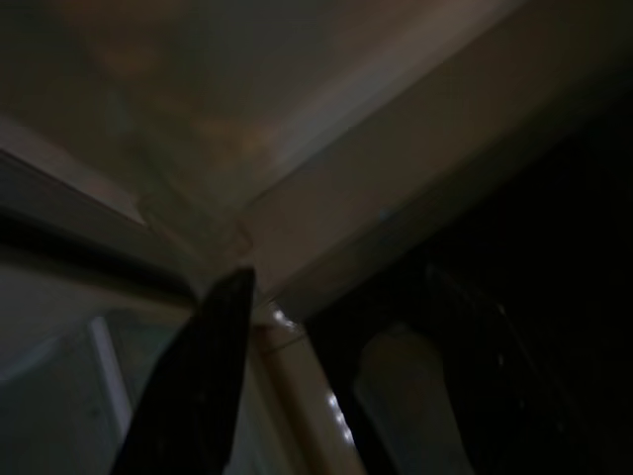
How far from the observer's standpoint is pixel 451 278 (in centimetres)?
9.4

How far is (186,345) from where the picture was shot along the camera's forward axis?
7.6cm

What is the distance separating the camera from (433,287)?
0.325ft
